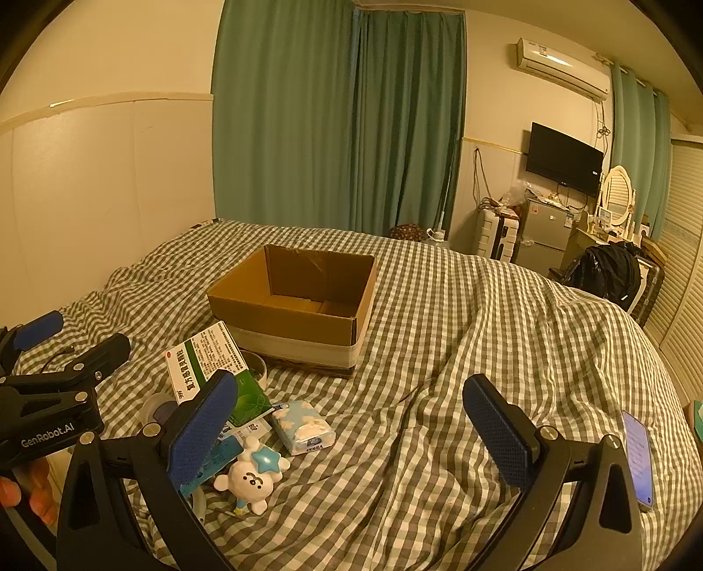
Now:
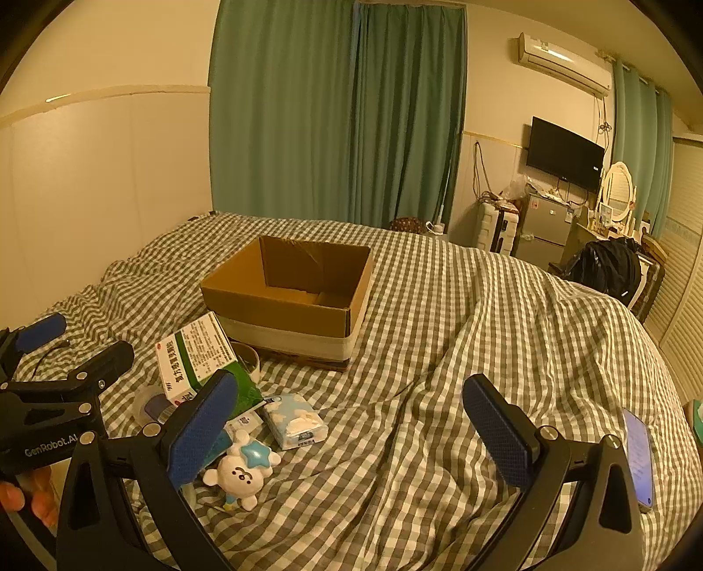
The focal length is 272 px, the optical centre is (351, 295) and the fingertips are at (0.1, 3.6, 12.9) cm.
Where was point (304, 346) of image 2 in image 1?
[310, 354]
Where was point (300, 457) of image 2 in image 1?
[309, 462]
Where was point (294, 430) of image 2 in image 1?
[302, 436]
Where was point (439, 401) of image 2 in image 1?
[442, 407]
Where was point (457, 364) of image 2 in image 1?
[459, 370]
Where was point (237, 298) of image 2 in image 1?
[243, 306]
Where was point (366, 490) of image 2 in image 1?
[374, 493]
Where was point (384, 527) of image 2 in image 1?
[391, 529]
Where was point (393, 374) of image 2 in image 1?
[397, 381]
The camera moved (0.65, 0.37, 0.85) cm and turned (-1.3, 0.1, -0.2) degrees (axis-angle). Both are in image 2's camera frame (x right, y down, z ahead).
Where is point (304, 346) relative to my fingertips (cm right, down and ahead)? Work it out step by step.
Match in image 1: (310, 354)
Lens distortion: small
Without the rotation = (310, 354) rotated by (1.3, -0.1, 0.2) degrees = (310, 347)
Disparity in x = 310 − 304 = 6 px, too small to triangulate
Depth ≈ 34.8 cm
Right of the camera ≈ -6.2 cm
Down from the camera ≈ 6.8 cm
From the fingertips = (right, down, depth) − fingertips = (-6.2, 6.8, 34.8) − (0.1, 3.6, 12.9) = (-6.3, 3.2, 21.9) cm
Between the fingers? no
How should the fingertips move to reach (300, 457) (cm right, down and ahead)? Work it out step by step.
Match in image 1: (309, 462)
Lens distortion: too large to triangulate
Depth ≈ 22.9 cm
Right of the camera ≈ -5.0 cm
Down from the camera ≈ 16.0 cm
From the fingertips = (right, down, depth) − fingertips = (-5.0, 16.0, 22.9) − (0.1, 3.6, 12.9) = (-5.1, 12.4, 10.0) cm
Between the fingers? no
